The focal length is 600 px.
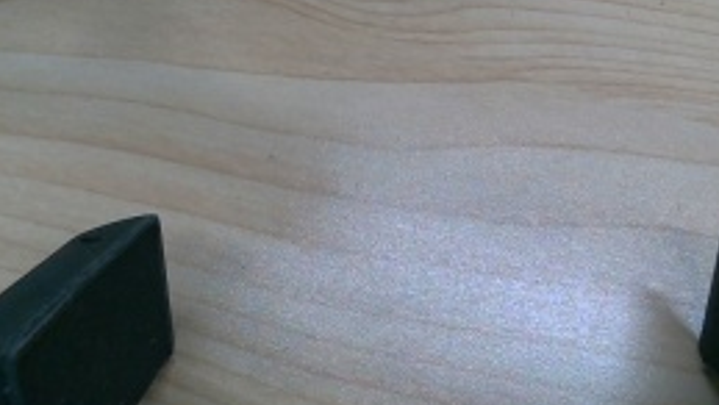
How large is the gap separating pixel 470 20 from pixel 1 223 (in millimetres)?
79

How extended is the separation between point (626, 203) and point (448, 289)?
0.030 metres

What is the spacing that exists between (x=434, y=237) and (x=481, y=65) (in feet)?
0.104

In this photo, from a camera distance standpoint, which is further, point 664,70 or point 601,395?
point 664,70

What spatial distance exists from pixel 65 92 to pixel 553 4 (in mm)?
82

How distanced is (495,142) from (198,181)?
45 mm

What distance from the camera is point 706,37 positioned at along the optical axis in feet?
0.330

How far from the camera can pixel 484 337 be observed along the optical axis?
3.12 inches

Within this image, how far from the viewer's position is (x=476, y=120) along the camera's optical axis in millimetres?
93

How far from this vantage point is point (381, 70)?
3.84 inches

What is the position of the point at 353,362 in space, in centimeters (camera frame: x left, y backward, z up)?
(0.1, -7.8, -2.1)

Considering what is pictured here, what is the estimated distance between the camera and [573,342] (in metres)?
0.079

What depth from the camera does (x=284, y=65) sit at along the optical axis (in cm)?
9.8

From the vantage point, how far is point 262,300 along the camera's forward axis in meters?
0.082

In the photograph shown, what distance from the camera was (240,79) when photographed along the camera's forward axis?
0.097 metres

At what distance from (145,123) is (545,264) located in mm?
63

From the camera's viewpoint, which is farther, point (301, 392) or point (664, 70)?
point (664, 70)

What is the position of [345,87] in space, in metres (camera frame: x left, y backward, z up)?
(0.002, -0.096, 0.018)

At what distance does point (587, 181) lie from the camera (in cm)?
8.9

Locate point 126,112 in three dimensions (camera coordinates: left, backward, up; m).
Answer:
(0.036, -0.095, 0.014)
